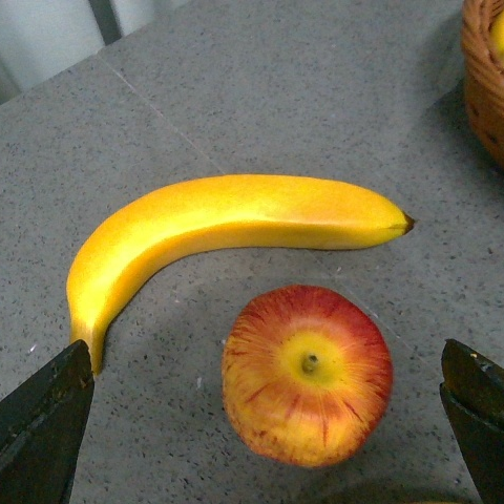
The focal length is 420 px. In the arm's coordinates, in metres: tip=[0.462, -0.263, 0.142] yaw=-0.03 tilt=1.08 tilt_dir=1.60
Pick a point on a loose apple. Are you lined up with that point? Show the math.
Loose apple: at (308, 375)
Where the gripper would land if lowered straight down: (259, 396)
Error right in the picture ≈ 0.018 m
Error up in the picture ≈ 0.008 m
Picture right, in the arm's axes = (cos(yaw), sin(yaw)) = (cos(-0.03), sin(-0.03)) = (1.000, -0.030)
Picture up, in the arm's axes = (-sin(yaw), cos(yaw)) = (0.030, 1.000)
Move = error right * picture right + error up * picture up = 0.018 * (1.000, -0.030) + 0.008 * (0.030, 1.000) = (0.018, 0.007) m
Target = tip + move = (0.462, -0.263) + (0.018, 0.007) = (0.480, -0.256) m
Distance to move = sqrt(0.018^2 + 0.007^2) = 0.019 m
Lined up (within 0.02 m)? 0.019 < 0.02, so yes
